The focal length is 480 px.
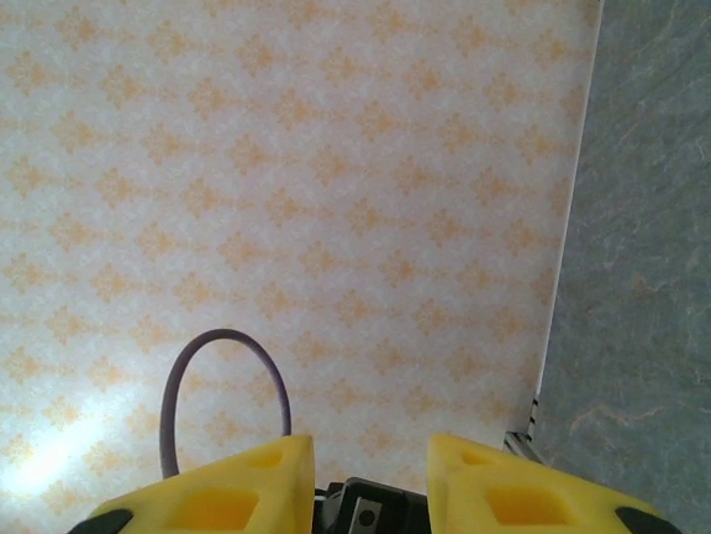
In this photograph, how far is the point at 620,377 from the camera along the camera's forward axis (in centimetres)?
50.8

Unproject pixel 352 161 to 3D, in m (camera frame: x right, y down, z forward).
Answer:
(-0.004, -0.158, 0.726)

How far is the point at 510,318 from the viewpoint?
76.8cm

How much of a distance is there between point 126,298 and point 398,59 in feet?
1.772

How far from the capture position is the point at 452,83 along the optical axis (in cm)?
71.9

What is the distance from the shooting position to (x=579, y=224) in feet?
2.066

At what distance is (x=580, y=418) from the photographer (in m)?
0.576

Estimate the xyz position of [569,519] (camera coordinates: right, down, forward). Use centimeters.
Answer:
(2.8, 3.4, 6.2)

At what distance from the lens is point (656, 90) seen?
1.639 feet

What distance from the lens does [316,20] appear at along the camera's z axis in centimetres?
69.9

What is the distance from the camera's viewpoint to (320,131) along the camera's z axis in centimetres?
71.9

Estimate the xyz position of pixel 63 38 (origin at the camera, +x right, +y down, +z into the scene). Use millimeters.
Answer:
(-409, -319, 687)

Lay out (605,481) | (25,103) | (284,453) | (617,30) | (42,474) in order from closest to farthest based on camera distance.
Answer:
(284,453) < (605,481) < (617,30) < (25,103) < (42,474)

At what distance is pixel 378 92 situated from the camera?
71.6cm

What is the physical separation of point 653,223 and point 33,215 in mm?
810

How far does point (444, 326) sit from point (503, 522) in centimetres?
70.9

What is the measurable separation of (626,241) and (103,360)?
74.2 centimetres

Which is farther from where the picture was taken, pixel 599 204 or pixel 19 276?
pixel 19 276

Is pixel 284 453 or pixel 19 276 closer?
pixel 284 453

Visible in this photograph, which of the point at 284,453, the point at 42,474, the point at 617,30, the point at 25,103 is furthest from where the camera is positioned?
the point at 42,474

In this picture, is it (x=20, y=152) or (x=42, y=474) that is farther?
(x=42, y=474)

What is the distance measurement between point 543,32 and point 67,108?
70.5cm

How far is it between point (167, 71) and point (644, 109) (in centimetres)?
62.2
